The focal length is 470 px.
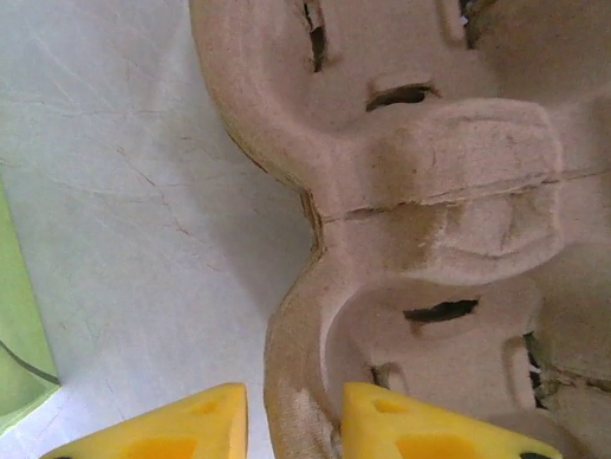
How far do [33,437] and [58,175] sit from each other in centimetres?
8.1

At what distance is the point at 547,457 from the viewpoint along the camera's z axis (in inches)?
2.48

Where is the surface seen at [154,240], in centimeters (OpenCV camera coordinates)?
(-4.8, 0.4, 14.5)

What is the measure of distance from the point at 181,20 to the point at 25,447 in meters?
0.142

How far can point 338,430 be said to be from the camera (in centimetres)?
8.9

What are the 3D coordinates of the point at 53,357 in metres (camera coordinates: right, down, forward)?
(-0.078, 0.040, 0.140)

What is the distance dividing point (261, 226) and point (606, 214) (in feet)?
0.305

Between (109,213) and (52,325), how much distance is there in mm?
39

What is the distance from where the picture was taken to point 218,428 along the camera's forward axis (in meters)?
0.070

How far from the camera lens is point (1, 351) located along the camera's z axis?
11.0 cm

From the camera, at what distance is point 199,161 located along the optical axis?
14.8cm

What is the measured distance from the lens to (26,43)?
142mm

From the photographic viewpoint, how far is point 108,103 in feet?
0.475

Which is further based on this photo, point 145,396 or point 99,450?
point 145,396

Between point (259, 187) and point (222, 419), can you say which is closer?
point (222, 419)

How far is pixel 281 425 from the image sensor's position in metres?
0.088

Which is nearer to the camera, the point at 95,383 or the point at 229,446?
the point at 229,446

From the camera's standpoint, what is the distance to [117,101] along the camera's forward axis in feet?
0.477

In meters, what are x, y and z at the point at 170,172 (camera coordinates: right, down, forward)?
(-0.043, -0.018, 0.147)

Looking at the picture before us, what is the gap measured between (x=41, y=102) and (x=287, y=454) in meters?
0.127
